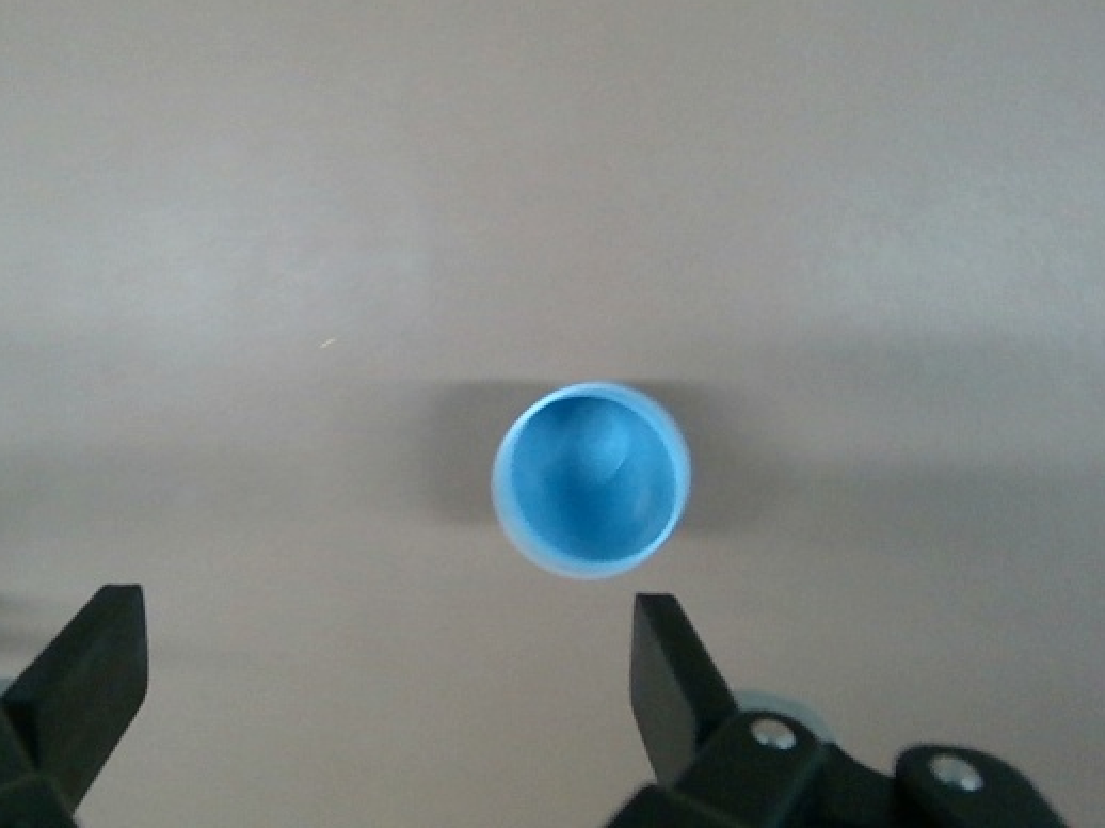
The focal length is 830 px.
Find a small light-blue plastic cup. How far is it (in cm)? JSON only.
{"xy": [594, 464], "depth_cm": 44.7}
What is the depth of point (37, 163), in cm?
48.8
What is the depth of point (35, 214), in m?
0.489
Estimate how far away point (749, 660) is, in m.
0.440
